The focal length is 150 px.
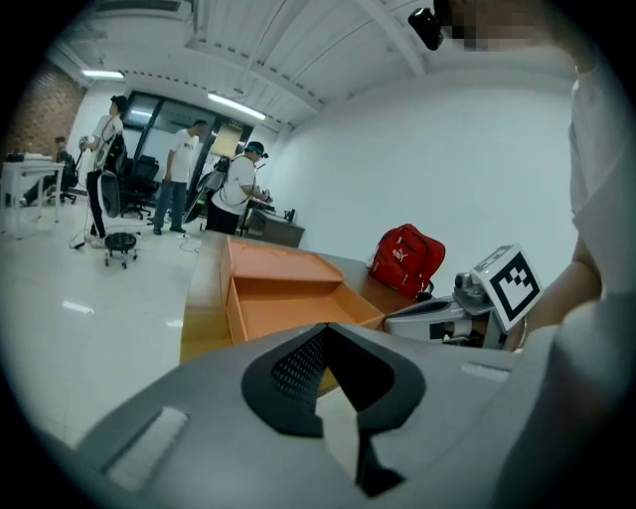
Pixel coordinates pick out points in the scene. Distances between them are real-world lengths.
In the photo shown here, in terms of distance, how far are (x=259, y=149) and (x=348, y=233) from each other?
1346 millimetres

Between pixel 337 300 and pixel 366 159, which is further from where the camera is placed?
pixel 366 159

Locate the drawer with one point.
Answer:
(289,310)

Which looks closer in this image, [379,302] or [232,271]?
[232,271]

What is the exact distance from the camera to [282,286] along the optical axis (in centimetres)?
24.8

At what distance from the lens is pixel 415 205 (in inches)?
33.90

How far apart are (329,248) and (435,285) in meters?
0.94

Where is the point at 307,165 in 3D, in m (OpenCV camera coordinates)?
(-0.187, -1.267, 1.976)

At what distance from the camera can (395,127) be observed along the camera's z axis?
100.2cm

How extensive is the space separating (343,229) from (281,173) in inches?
82.73

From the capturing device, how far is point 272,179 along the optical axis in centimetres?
294.7

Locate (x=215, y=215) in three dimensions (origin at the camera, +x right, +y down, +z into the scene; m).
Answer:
(-1.119, -0.405, 1.376)

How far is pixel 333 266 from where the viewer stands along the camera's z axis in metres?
0.36

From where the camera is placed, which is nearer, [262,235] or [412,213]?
[412,213]

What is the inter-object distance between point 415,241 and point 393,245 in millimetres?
117

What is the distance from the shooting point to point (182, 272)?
1177mm

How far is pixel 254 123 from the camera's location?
2763 millimetres

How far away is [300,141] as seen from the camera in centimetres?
233.5
